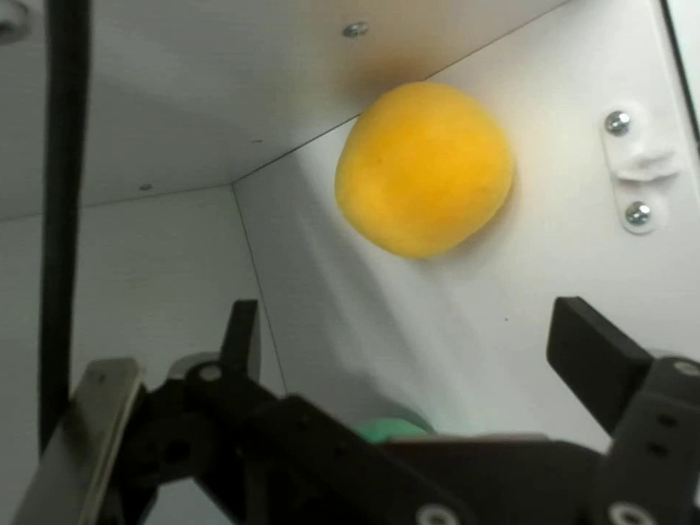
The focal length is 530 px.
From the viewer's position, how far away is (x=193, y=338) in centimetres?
35.0

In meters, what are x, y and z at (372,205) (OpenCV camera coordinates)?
(0.008, -0.022, 0.211)

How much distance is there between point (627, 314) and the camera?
203 millimetres

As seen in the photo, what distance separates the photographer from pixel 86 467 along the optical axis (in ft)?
0.28

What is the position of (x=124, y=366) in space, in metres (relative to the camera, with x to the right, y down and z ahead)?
(-0.048, 0.022, 0.111)

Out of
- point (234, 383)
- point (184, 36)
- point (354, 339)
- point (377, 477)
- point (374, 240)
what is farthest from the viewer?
point (354, 339)

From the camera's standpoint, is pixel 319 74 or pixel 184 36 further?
pixel 319 74

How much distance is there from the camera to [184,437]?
0.359ft

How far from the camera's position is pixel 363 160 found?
208 mm

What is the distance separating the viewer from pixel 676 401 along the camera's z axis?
10.3cm

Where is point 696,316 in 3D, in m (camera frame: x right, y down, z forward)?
(0.115, 0.018, 0.188)

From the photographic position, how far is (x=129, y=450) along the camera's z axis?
0.302ft

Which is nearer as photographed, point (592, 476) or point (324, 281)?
point (592, 476)

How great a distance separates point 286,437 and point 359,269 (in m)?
0.22

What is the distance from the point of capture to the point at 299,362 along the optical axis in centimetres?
36.8

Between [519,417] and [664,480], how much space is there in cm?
17.2

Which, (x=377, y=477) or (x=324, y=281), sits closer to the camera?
(x=377, y=477)

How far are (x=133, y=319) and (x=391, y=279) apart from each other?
6.58 inches

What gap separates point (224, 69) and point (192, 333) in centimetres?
21.9

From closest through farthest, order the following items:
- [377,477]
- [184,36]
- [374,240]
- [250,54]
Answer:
[377,477]
[184,36]
[250,54]
[374,240]

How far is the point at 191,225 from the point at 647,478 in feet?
1.05

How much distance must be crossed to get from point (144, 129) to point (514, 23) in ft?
0.48

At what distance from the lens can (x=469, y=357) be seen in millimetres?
259
